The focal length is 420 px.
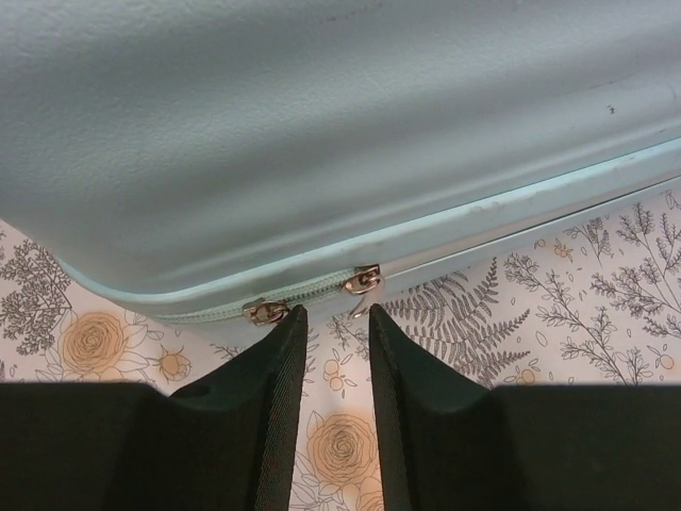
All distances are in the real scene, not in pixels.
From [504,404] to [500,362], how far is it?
0.256 m

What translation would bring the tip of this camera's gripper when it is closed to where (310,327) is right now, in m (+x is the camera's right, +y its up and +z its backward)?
(-0.018, -0.024, -0.120)

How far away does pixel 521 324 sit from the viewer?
0.903 ft

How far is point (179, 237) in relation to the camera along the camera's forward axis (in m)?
0.100

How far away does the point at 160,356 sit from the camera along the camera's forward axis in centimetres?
26.2

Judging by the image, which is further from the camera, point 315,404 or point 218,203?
point 315,404

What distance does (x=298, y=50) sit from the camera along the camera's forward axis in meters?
0.071

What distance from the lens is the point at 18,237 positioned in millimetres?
287

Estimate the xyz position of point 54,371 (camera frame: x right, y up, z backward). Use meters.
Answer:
(-0.178, -0.069, -0.258)

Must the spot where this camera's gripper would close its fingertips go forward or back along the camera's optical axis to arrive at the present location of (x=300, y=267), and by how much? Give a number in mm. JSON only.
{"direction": "back", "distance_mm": 23}

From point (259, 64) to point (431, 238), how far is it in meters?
0.084

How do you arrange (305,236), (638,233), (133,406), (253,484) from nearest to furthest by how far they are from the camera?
(133,406) → (253,484) → (305,236) → (638,233)

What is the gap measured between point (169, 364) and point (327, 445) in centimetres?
11.0

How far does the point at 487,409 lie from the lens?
0.120 ft

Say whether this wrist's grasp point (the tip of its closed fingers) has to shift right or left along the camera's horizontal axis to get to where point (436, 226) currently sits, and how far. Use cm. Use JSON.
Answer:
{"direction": "right", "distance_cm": 3.1}

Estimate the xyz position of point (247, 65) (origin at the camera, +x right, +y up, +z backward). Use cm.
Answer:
(-1.6, 3.3, -7.0)

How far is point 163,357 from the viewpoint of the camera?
262mm

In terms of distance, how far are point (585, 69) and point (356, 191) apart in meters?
0.061

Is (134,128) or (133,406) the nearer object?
(133,406)

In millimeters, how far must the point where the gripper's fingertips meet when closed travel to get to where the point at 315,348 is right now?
124

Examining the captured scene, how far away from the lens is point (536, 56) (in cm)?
8.9

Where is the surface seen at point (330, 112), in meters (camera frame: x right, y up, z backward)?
(-0.002, 0.030, -0.084)

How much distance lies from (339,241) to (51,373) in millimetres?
236

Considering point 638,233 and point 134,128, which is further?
point 638,233

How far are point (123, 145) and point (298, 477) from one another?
223 mm

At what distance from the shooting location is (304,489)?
0.240m

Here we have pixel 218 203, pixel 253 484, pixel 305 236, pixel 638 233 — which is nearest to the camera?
pixel 253 484
